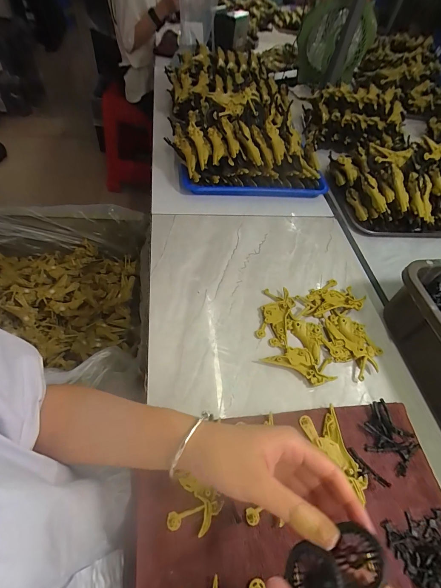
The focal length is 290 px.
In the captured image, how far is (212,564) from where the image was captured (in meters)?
0.27

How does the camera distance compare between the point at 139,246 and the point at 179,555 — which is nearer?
the point at 179,555

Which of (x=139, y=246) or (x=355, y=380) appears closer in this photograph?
(x=355, y=380)

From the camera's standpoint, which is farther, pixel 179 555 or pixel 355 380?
pixel 355 380

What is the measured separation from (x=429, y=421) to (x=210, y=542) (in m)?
0.32

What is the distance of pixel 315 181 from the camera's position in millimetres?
622

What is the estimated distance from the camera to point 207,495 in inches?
11.76

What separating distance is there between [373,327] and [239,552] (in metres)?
0.36

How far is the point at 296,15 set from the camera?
55.80 inches

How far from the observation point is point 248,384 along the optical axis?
389 millimetres

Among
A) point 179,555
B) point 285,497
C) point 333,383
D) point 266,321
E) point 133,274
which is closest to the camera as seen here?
point 285,497

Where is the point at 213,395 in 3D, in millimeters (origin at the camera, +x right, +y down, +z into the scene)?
(-9, 132, 374)

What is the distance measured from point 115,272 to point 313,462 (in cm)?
69.0

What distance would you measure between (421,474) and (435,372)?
0.468 feet

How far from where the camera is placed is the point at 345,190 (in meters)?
0.63

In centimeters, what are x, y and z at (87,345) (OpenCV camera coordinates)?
(-30.0, 11.5, 64.7)

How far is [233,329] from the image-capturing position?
1.447ft

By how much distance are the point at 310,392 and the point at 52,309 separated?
0.60 meters

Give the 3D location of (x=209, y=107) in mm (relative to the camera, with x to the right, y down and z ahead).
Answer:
(-23, -387, 598)

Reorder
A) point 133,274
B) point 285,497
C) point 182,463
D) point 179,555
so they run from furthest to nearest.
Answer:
point 133,274, point 179,555, point 182,463, point 285,497

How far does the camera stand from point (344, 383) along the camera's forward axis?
15.98 inches

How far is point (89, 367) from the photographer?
0.47 m

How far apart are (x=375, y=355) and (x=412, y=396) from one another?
0.242 feet
